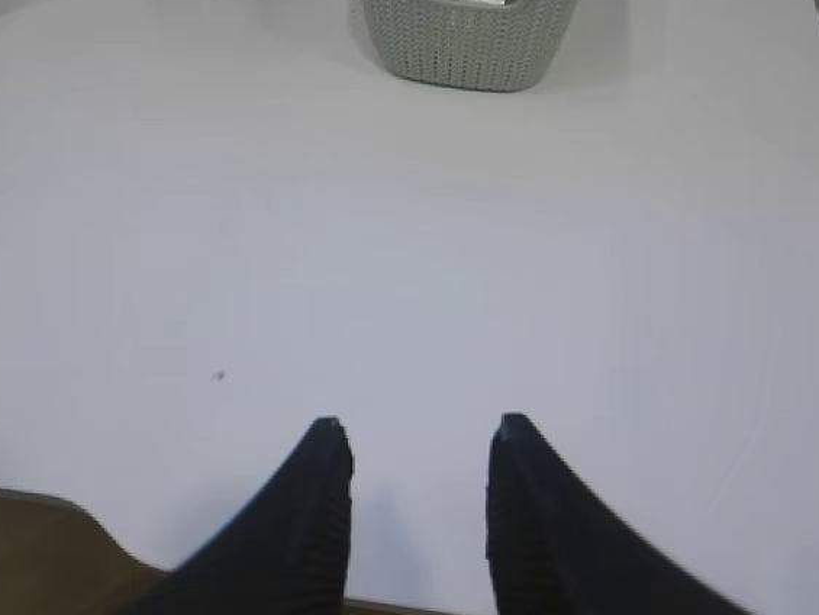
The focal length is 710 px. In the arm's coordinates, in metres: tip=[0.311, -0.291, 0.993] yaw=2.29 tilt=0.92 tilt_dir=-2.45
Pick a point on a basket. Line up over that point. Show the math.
Basket: at (437, 39)
Going straight down, the gripper lands at: (387, 583)
Error right in the picture ≈ 0.031 m
Error up in the picture ≈ 0.333 m
Picture right, in the arm's axes = (cos(yaw), sin(yaw)) = (cos(2.29), sin(2.29)) = (-0.659, 0.752)
Picture up, in the arm's axes = (-sin(yaw), cos(yaw)) = (-0.752, -0.659)
Move = error right × picture right + error up × picture up = 0.031 × (-0.659, 0.752) + 0.333 × (-0.752, -0.659) = (-0.271, -0.196) m
New position = tip + move = (0.311, -0.291) + (-0.271, -0.196) = (0.040, -0.487) m
Length of the move = √((-0.271)² + (-0.196)²) = 0.334 m
Already lined up (within 0.02 m)? 0.334 ≥ 0.02, so no
